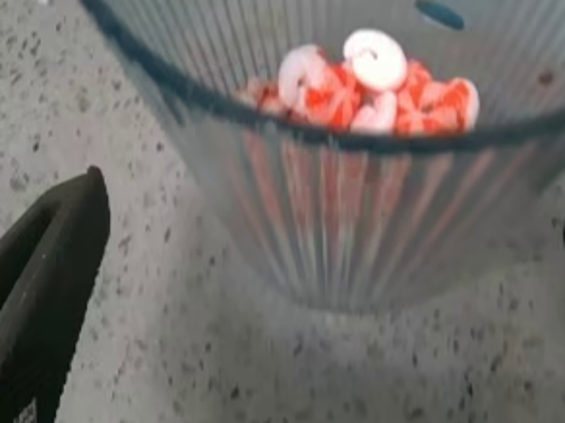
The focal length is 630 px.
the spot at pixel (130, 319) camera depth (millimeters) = 167
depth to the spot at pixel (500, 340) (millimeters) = 159
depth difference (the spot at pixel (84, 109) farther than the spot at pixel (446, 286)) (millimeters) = 28
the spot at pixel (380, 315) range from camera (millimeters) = 163
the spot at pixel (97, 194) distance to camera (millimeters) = 117
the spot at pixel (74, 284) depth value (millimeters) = 104
